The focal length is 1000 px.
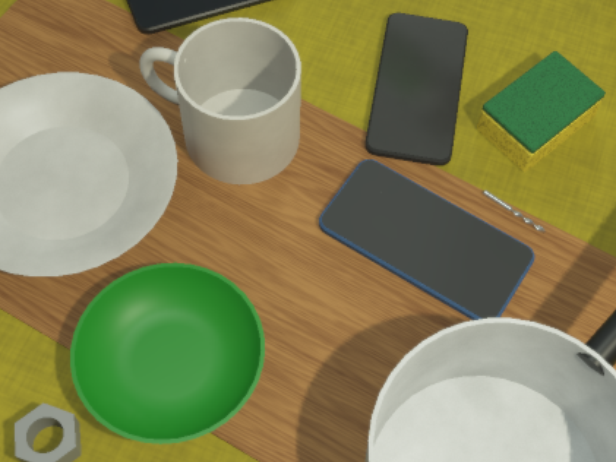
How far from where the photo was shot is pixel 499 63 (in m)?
0.833

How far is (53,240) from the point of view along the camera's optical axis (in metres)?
0.741

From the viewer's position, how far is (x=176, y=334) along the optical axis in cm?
70.8

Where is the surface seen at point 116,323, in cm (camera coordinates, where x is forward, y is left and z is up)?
(70.5, 13.4, -6.5)

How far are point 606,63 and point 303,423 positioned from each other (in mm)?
405

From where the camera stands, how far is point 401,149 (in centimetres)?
77.9

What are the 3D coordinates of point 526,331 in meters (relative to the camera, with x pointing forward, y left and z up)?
(0.624, -0.138, -0.063)

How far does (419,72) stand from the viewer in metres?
0.815

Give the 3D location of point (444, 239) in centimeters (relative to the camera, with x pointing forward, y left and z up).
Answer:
(74.3, -10.2, -0.6)

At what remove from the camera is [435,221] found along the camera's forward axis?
74.9 cm

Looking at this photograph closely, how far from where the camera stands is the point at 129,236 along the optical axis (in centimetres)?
72.8

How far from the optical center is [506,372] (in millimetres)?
684

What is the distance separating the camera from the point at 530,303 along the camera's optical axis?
72.8 centimetres
